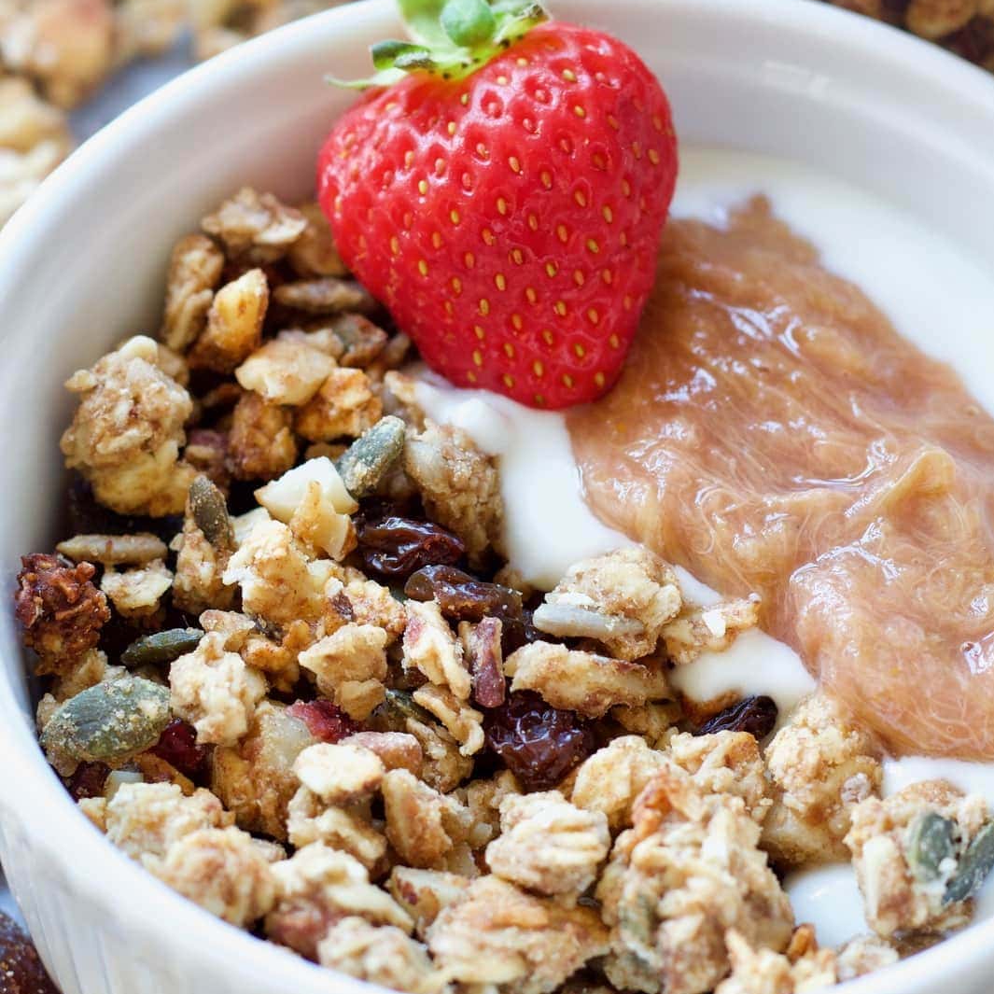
Straight-line distance, the fresh strawberry seen at <504, 180> to the pumpkin seed seen at <106, 723> (cm)? 6.3 cm.
Say the depth of the fresh strawberry seen at <504, 180>. I need it in cm. 27.8 cm.
Camera-to-pumpkin seed seen at <106, 723> range (cm)? 26.2 cm.
For the log: distance between the raisin seen at <464, 594> and the stewed rhubarb compote seen at <842, 495> (cm)? 3.8 cm.
The raisin seen at <464, 594> is less than 17 cm from camera, true? No.
Give the 3D distance separating the spot at <652, 872> and the spot at <133, 19>. I need it in cm. 15.4 cm.
does the stewed rhubarb compote seen at <842, 495> sit further than 20 cm away from the lens Yes.
What is the distance between the camera and the spot at <133, 19> (cm)? 36.3 cm.
